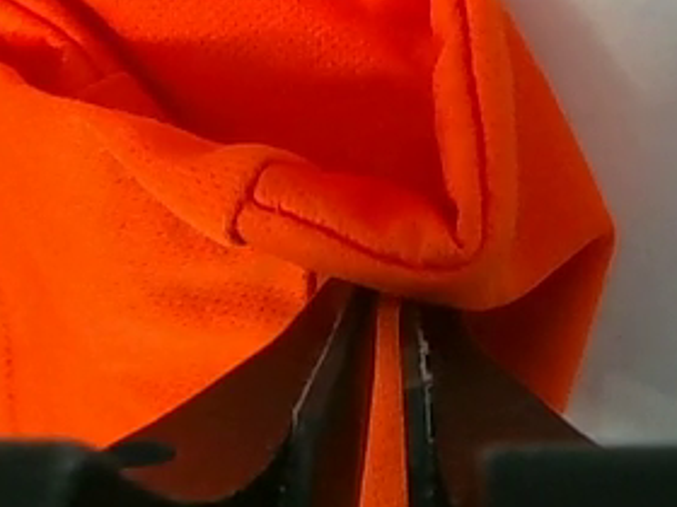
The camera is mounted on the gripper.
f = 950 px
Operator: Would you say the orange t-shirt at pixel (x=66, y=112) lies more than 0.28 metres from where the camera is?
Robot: no
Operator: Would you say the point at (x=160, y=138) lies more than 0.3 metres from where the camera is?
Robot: no
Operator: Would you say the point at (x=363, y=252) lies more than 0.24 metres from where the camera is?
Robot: no
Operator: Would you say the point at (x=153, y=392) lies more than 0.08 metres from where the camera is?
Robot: yes
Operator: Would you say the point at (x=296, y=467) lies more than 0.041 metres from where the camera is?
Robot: yes
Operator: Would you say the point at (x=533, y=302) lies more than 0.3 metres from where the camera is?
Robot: no
